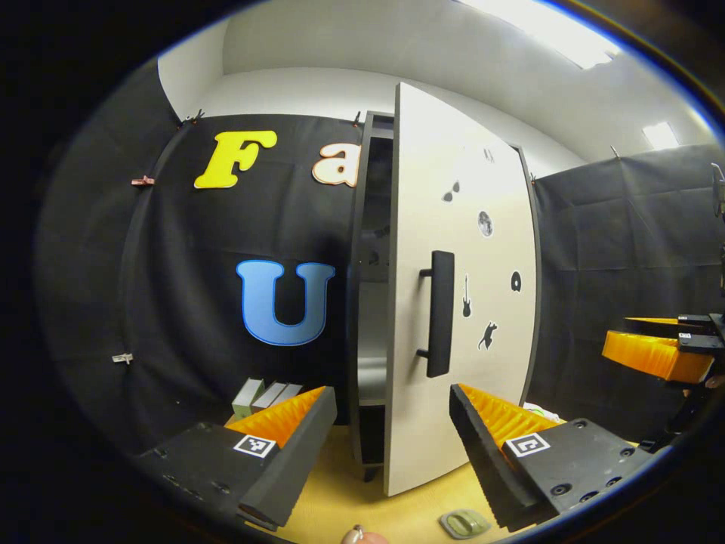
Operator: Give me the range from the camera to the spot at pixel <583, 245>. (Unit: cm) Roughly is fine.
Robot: I'd estimate 84 cm.
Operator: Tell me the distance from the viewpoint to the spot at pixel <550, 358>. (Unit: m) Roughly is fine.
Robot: Approximately 0.87 m.
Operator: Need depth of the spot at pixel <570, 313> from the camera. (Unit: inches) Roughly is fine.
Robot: Depth: 33 in.
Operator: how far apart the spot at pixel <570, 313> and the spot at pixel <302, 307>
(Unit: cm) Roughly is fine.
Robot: Somewhere around 122 cm.
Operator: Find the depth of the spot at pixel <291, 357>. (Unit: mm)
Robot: 748 mm or so.
